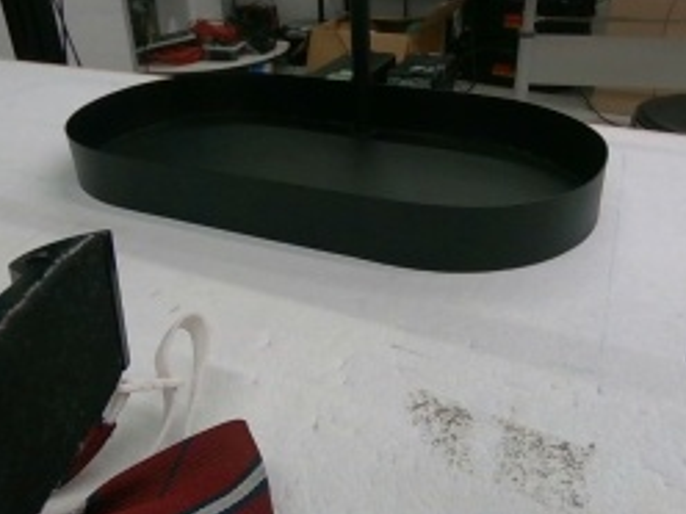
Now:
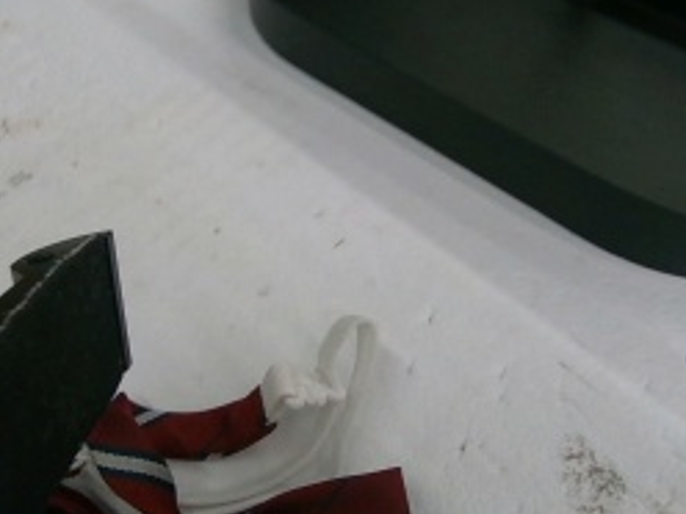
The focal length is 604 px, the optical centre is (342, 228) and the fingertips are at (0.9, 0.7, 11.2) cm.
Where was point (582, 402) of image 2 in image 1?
[417, 367]
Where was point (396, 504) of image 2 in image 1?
[244, 450]
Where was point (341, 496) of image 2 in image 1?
[187, 456]
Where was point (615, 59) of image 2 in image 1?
[398, 162]
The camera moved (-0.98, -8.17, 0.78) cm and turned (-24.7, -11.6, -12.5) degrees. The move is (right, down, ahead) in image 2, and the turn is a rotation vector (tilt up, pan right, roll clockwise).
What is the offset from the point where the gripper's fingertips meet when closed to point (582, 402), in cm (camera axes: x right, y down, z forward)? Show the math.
Same point in image 1: (417, 367)
Lens distortion: small
Without the rotation = (417, 367) rotated by (24.7, 11.6, 12.5) degrees = (541, 132)
Shift in y = 132 - 402 = -270 px
Pixels from centre = 132 - 228 = -96 px
Depth = (focal length * move down - pixels from centre * move ahead) / shift = (604 * (-8.17) - (-96) * 0.78) / (-270) = (-4934.68 - (-74.88)) / (-270) = -4859.8 / (-270) = 18.0 cm
Right of the camera = (x - centre x) * depth / focal length = (582 - 342) * 18.0 / 604 = 7.2 cm
Down from the camera = (y - centre y) * depth / focal length = (402 - 228) * 18.0 / 604 = 5.2 cm
From the fingertips = (right, down, depth) - fingertips = (7.2, 5.2, 18.0) - (0.9, 0.7, 11.2) = (6.3, 4.5, 6.8) cm
Between the fingers? no
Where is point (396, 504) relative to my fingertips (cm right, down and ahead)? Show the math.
Same point in image 1: (244, 450)
Lens distortion: small
Without the rotation = (244, 450) rotated by (24.7, 11.6, 12.5) degrees = (355, 169)
Shift in y = 169 - 504 = -335 px
Pixels from centre = 169 - 228 = -59 px
Depth = (focal length * move down - pixels from centre * move ahead) / shift = (604 * (-8.17) - (-59) * 0.78) / (-335) = (-4934.68 - (-46.02)) / (-335) = -4888.66 / (-335) = 14.6 cm
Right of the camera = (x - centre x) * depth / focal length = (396 - 342) * 14.6 / 604 = 1.3 cm
Down from the camera = (y - centre y) * depth / focal length = (504 - 228) * 14.6 / 604 = 6.7 cm
From the fingertips = (right, down, depth) - fingertips = (1.3, 6.7, 14.6) - (0.9, 0.7, 11.2) = (0.4, 6.0, 3.4) cm
Between the fingers? no
